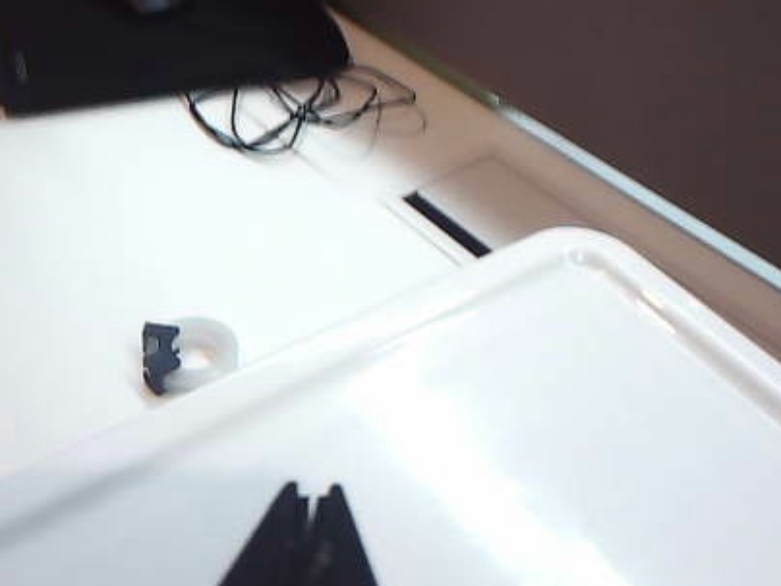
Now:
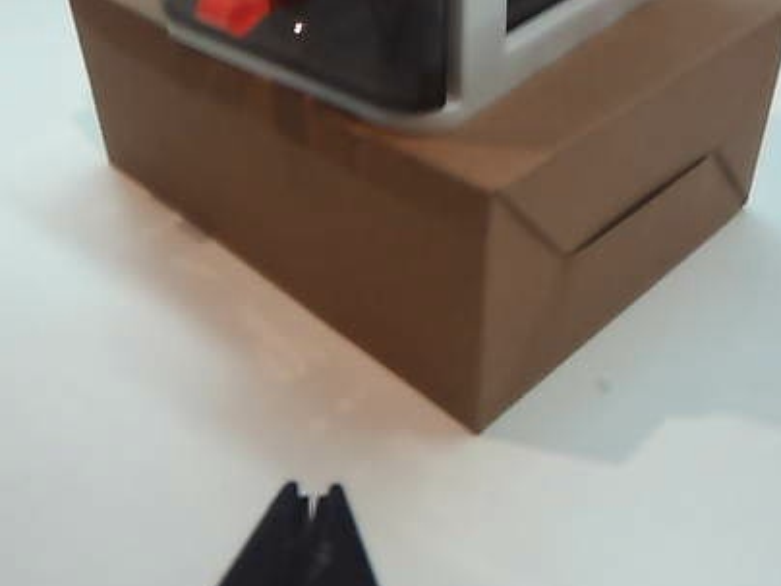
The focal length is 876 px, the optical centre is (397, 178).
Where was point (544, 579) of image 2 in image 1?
out of view
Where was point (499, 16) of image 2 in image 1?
out of view
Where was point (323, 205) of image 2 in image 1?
out of view
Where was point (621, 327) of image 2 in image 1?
out of view
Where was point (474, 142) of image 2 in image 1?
out of view
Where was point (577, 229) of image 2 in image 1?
out of view
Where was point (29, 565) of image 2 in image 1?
out of view
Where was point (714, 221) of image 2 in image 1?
out of view
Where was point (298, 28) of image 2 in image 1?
out of view
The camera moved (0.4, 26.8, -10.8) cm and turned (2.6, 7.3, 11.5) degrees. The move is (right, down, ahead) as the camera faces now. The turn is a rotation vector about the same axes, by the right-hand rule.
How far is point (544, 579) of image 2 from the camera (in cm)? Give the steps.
Match in image 1: out of view, so can't triangulate
Depth by eye ≈ 23.8 cm
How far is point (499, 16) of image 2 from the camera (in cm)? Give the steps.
Match in image 1: out of view, so can't triangulate
Depth by eye ≈ 25.6 cm
